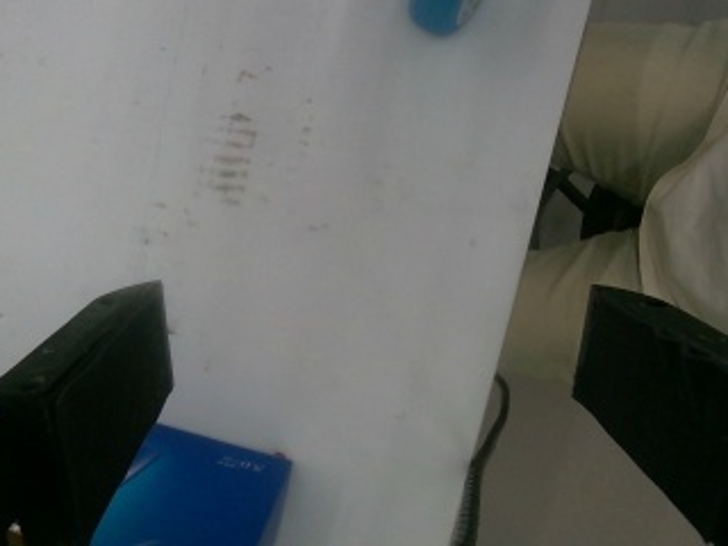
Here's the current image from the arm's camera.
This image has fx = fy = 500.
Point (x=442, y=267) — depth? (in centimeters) Maybe 38.4 cm.
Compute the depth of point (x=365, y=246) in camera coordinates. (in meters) About 0.385 m.
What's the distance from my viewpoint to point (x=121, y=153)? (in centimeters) Its depth is about 38.7 cm.
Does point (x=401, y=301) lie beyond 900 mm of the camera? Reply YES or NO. NO
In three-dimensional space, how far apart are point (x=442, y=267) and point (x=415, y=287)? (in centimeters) I'd say 2.6 cm.
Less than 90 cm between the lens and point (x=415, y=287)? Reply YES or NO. YES
